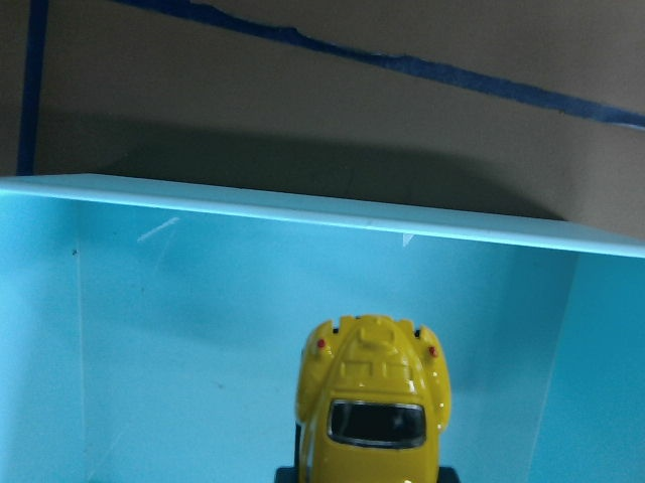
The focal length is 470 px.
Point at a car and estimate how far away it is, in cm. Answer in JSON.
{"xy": [373, 399], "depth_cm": 12.7}
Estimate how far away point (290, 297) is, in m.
0.287
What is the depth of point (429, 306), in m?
0.284
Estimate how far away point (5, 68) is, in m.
0.268
